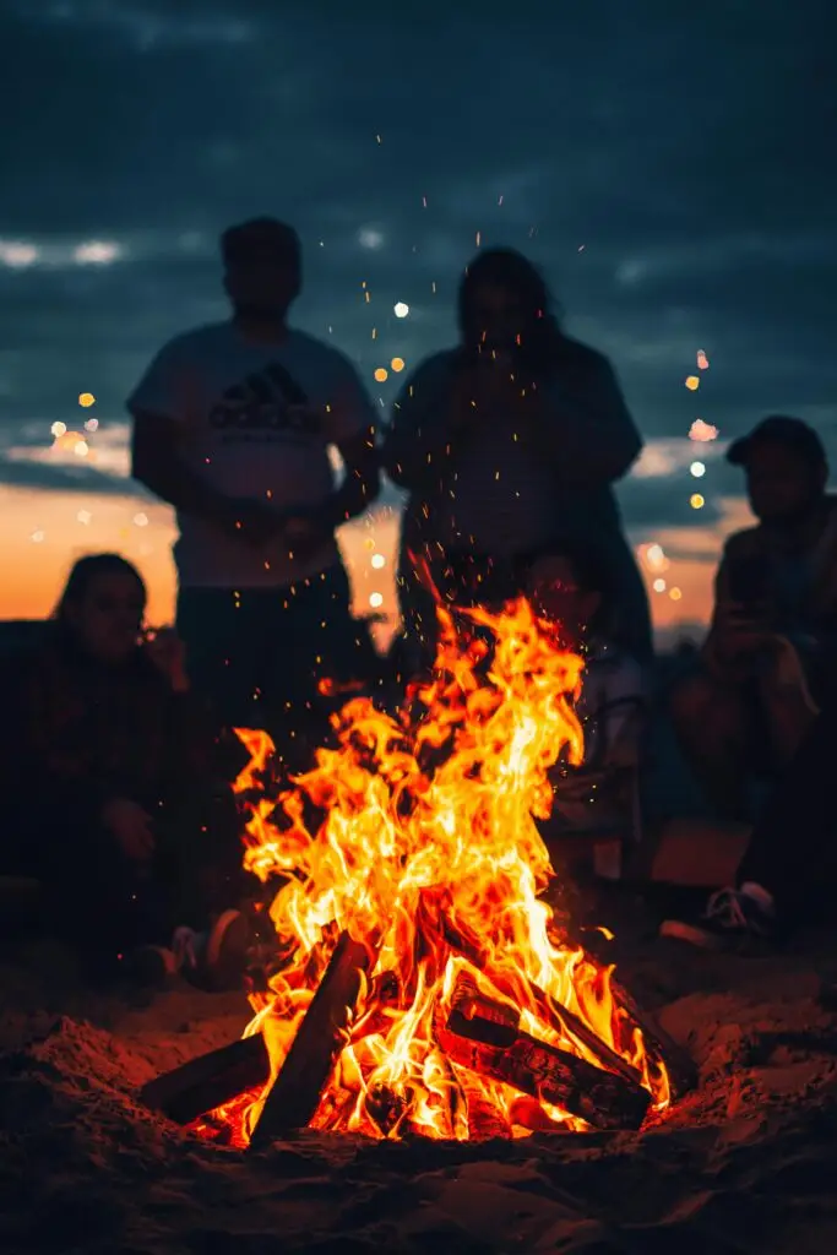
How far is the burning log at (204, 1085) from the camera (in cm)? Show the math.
Endpoints: (146, 1108), (266, 1049)
True span ≈ 37.4 cm
Span in pixels = √((266 - 146)² + (1108 - 1049)²) = 134 px
Focal length ≈ 1430 px
Depth = focal length × true span / span in pixels = 1430 × 37.4 / 134 = 399.1 cm
